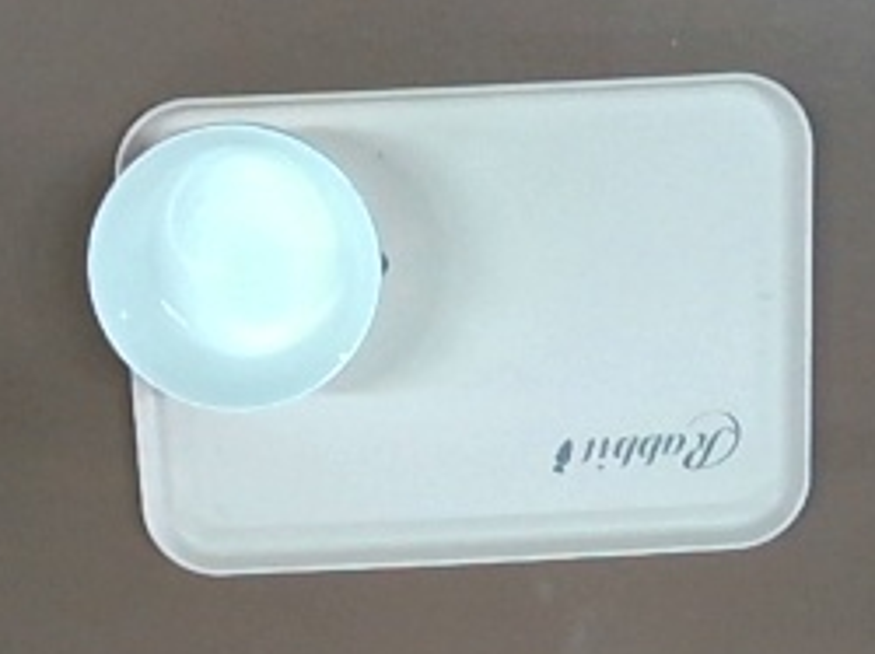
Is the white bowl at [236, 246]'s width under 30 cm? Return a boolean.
true
